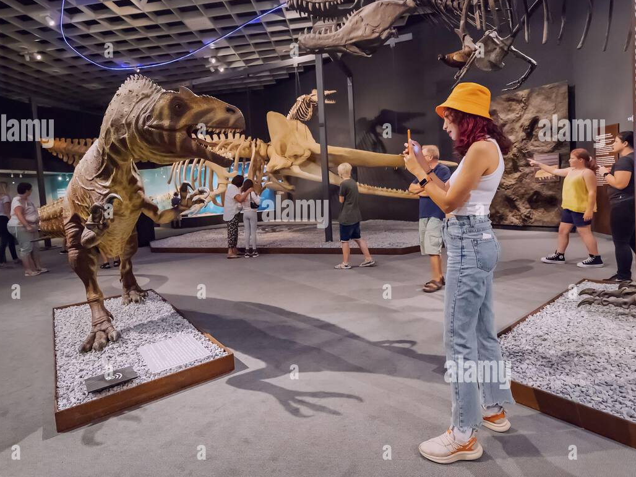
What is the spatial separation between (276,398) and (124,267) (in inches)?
108

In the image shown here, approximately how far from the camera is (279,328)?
4.00 metres

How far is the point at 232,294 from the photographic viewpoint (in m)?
5.31

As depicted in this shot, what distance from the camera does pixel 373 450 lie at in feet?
6.93

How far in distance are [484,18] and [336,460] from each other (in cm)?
466

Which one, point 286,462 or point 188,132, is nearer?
point 286,462

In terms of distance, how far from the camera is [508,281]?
5.22 meters

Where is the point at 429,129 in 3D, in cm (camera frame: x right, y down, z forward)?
(286, -283, 1082)

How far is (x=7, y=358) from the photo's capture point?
3.54m

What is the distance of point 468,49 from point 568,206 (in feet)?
8.28

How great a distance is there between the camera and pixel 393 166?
381 inches

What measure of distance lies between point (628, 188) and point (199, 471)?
451 centimetres

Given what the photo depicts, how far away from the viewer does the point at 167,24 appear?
30.2 feet

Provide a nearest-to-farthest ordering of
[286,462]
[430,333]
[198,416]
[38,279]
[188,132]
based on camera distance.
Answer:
[286,462] < [198,416] < [188,132] < [430,333] < [38,279]

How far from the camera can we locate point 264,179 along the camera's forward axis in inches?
461

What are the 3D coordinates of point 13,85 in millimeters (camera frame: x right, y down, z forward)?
(-9193, -4615, 11859)

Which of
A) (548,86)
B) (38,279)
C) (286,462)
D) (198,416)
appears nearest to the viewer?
(286,462)

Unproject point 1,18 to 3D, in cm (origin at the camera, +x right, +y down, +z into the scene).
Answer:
(-639, -445, 792)

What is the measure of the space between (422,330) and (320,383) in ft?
4.34

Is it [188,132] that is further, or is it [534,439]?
[188,132]

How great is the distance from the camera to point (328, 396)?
8.84 ft

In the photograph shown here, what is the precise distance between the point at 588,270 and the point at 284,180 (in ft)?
24.5

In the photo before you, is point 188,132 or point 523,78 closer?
point 188,132
